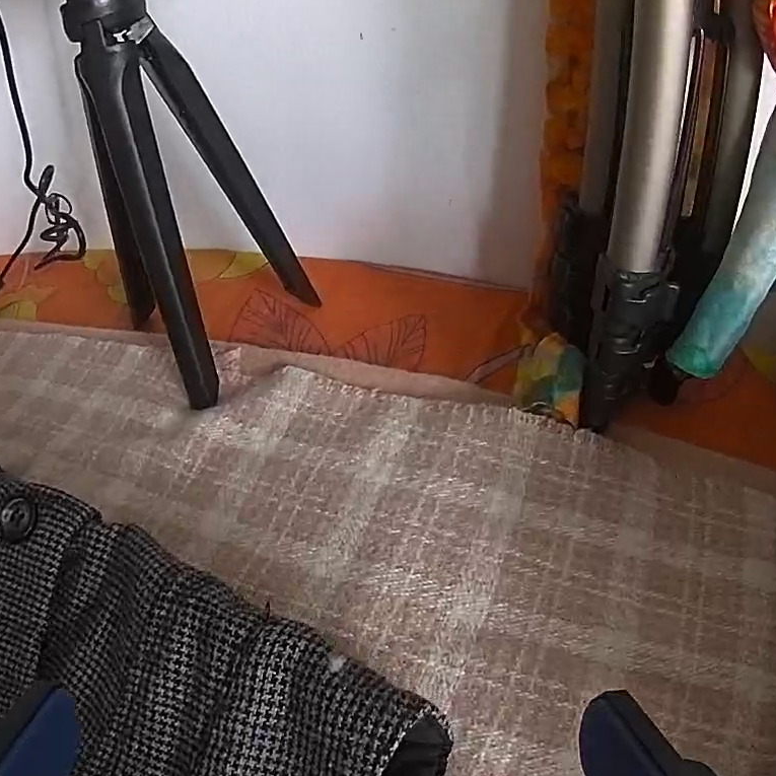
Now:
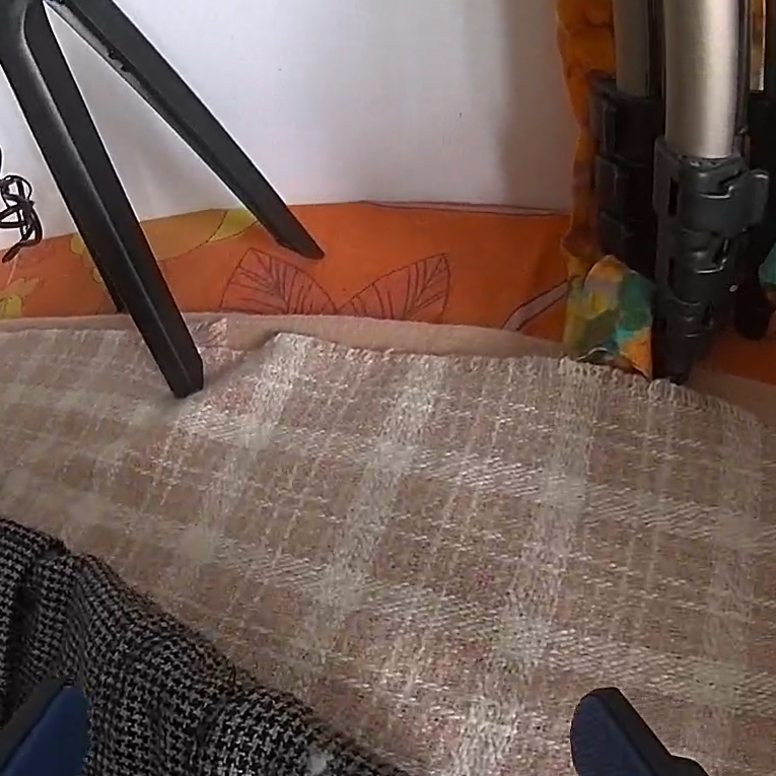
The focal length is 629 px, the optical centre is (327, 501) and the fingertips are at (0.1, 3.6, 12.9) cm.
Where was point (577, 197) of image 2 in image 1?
[536, 282]
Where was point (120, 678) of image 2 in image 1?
[172, 610]
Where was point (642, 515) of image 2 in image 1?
[562, 527]
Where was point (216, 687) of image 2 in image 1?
[255, 615]
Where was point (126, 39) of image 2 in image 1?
[194, 99]
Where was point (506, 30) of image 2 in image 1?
[499, 141]
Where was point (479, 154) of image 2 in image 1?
[460, 237]
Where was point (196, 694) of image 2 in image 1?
[240, 619]
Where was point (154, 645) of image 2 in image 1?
[202, 587]
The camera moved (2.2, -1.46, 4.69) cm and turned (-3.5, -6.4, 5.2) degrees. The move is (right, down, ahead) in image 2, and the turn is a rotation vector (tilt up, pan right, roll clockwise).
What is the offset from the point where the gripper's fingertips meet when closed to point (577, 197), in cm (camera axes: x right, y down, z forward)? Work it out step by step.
Same point in image 1: (536, 282)
Lens distortion: too large to triangulate
Depth ≈ 17.0 cm
Right of the camera ≈ 7.9 cm
Down from the camera ≈ -9.6 cm
Offset = (right, down, depth) − fingertips = (7.9, -9.6, 17.0) − (0.1, 3.6, 12.9) = (7.8, -13.2, 4.1) cm
Would closing now pinch that exact spot? no
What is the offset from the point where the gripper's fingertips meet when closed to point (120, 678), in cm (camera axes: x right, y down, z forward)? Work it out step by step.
Same point in image 1: (172, 610)
Lens distortion: noticeable, but triangulation still works here
Corrected for the turn = (172, 610) rotated by (3.5, 6.4, -5.2) degrees = (254, 579)
Disparity in x = 254 − 120 = 134 px
Pixels from centre = 254 − 327 = -73 px
Depth = (focal length × move right − pixels from centre × move ahead) / disparity = (629 × 2.2 − (-73) × 4.69) / 134 = (1383.8 − (-342.37)) / 134 = 1726.17 / 134 = 12.9 cm
Right of the camera ≈ -4.5 cm
Down from the camera ≈ 3.9 cm
Offset = (right, down, depth) − fingertips = (-4.5, 3.9, 12.9) − (0.1, 3.6, 12.9) = (-4.6, 0.3, 0.0) cm
Would closing now pinch that exact spot? maybe
